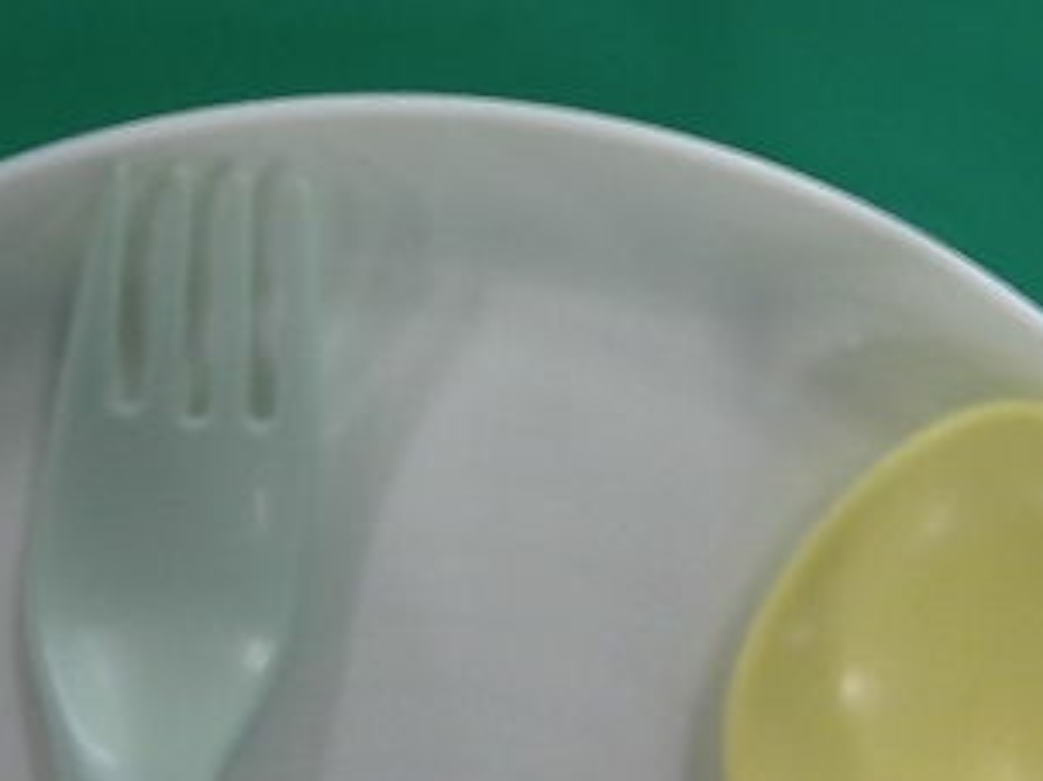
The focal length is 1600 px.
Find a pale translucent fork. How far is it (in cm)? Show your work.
Location: (173, 497)
Endpoints: (26, 601), (288, 639)
Size in pixels = √((288 - 26)² + (639 - 601)²) = 265 px
Real size ≈ 2.4 cm
Distance from the camera = focal length × real size / size in pixels = 1600 × 2.4 / 265 = 14.5 cm
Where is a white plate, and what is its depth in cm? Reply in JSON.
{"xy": [617, 349], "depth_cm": 15.3}
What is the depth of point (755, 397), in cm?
15.4
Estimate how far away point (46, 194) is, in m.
0.143
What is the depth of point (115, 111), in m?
0.156
